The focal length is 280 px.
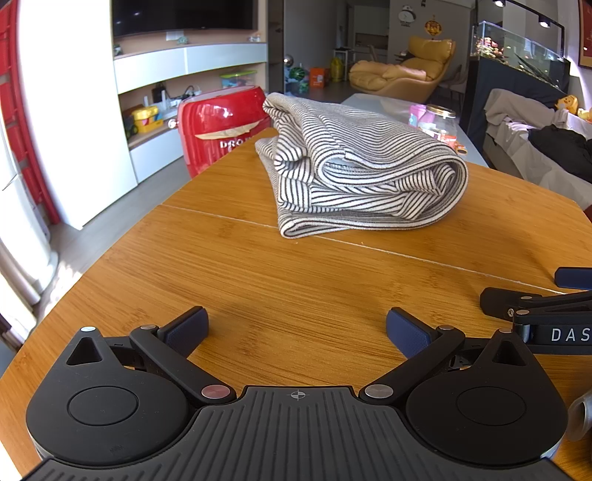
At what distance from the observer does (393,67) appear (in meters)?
1.856

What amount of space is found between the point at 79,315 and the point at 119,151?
1446 millimetres

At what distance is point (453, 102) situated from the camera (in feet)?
11.627

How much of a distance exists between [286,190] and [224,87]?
2536 mm

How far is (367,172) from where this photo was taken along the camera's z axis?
20.0 cm

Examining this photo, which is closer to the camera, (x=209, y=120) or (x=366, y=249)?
(x=366, y=249)

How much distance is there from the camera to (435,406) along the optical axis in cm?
5.1

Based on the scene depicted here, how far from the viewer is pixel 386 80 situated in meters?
1.847

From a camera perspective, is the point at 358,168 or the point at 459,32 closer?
the point at 358,168

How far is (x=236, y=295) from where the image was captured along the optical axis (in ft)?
0.565

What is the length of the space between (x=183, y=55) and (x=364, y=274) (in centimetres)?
191.5

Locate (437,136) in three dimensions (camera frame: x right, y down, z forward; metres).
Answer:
(0.374, -0.288, 0.630)

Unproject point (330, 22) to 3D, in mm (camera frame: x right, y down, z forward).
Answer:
(648, -4224, 3989)

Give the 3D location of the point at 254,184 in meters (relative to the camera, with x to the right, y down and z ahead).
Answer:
(-0.045, -0.064, 0.286)

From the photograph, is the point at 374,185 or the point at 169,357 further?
the point at 374,185

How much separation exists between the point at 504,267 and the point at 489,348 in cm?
16.5

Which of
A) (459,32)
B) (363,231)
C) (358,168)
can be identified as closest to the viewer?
(358,168)

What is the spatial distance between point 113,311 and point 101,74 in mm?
1436

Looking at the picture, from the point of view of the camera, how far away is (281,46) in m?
2.415

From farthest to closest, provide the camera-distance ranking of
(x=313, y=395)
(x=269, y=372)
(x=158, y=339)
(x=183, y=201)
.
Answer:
(x=183, y=201) → (x=269, y=372) → (x=158, y=339) → (x=313, y=395)

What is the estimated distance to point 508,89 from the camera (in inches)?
59.79

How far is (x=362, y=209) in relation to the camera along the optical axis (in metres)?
0.211

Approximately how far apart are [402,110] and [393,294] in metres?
1.284
